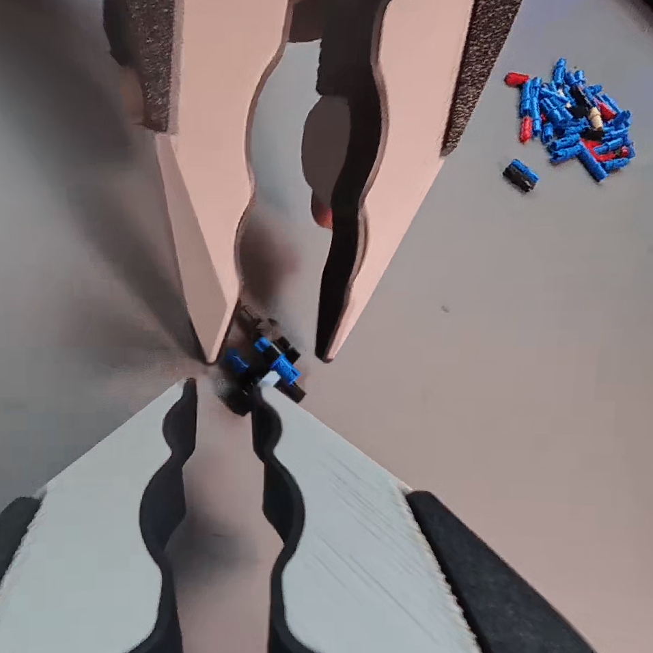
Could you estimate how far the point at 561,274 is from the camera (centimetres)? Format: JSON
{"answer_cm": 29.4}
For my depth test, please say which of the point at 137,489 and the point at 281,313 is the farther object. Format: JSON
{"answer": "point at 281,313"}
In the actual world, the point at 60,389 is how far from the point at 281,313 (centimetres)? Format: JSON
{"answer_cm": 8.1}
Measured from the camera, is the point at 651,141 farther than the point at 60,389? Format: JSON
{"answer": true}
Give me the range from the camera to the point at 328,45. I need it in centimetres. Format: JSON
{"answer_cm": 16.8}
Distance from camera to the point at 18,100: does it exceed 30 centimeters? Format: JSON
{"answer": false}
